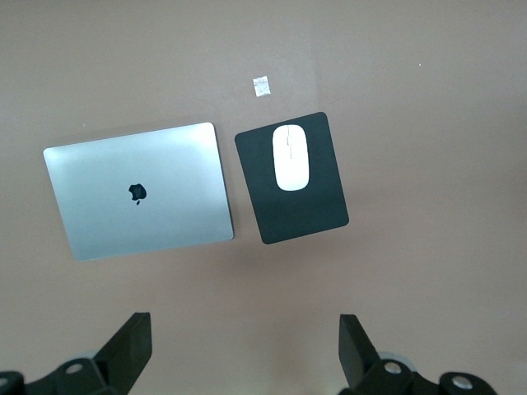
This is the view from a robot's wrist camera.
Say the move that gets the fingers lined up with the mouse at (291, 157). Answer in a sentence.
Move the gripper 5.3 cm right and 10.3 cm up.

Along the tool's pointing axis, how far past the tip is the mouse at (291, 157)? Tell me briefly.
Something like 40.2 cm.

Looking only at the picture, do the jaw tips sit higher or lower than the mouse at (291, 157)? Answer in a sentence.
In the picture, the jaw tips appear lower than the mouse at (291, 157).

